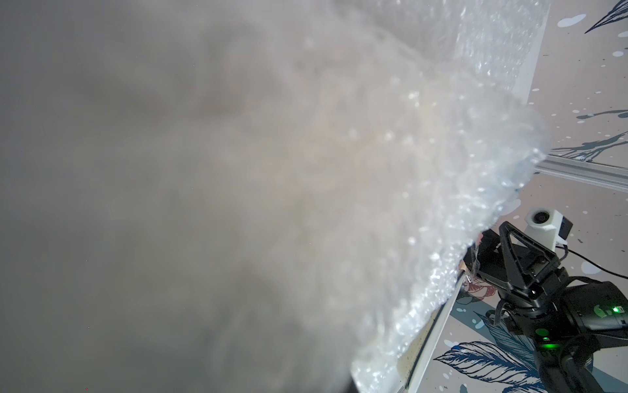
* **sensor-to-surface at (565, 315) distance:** 28.2 centimetres
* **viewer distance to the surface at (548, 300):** 27.8 centimetres
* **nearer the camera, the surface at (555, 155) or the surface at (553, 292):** the surface at (553, 292)
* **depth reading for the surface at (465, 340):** 66.6 centimetres
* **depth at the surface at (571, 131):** 54.1 centimetres
